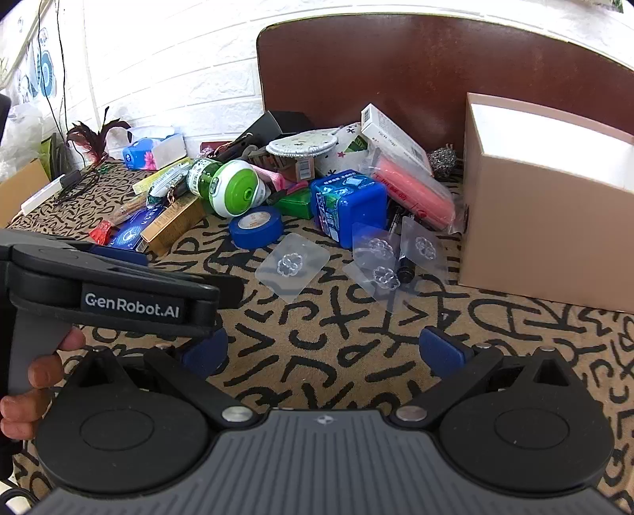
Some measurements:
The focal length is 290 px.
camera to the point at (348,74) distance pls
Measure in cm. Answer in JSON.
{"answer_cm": 40.1}
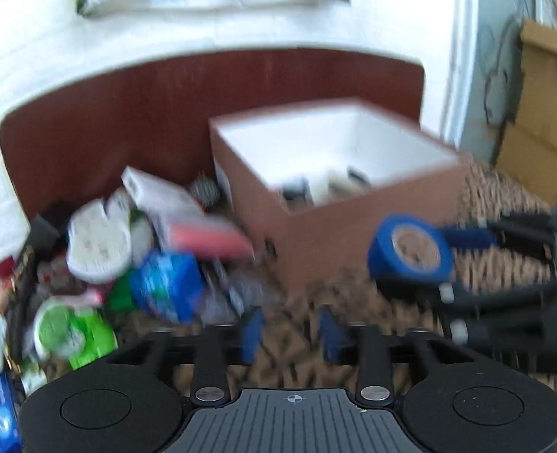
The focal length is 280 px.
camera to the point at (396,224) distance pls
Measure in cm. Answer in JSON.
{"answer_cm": 17.5}
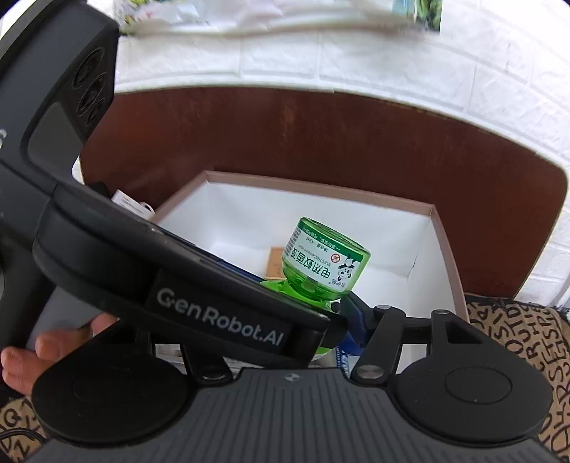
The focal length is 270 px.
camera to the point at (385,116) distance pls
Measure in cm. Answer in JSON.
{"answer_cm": 26.4}
